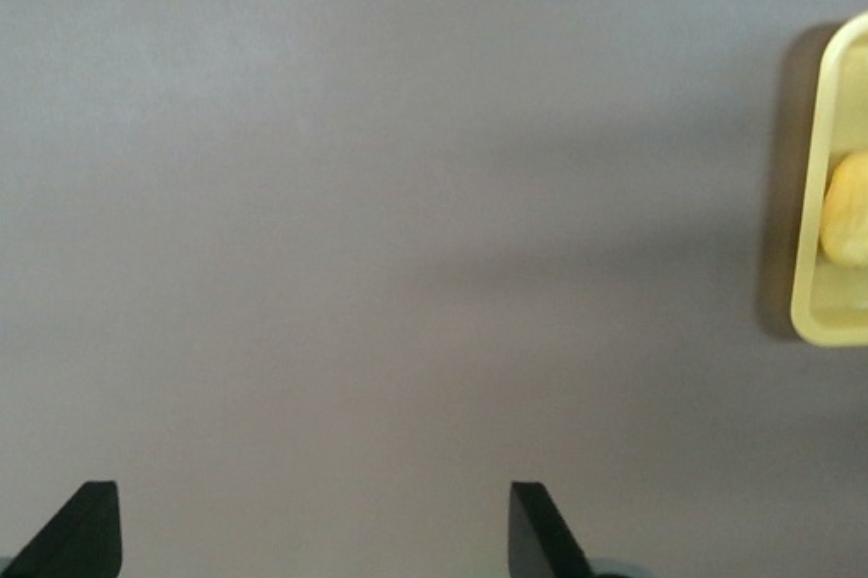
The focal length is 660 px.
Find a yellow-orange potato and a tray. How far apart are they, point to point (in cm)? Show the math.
Yellow-orange potato: pixel (863, 206), depth ≈ 50.8 cm
Tray: pixel (843, 324), depth ≈ 54.7 cm
Gap across the image ≈ 9.5 cm
Depth gap = 54.7 - 50.8 = 3.9 cm
Total distance = √(gap across the image² + depth gap²) = √(9.5² + 3.9²) = 10.3 cm
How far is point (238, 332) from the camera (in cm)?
58.5
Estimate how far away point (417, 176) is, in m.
0.55
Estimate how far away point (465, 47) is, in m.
0.52
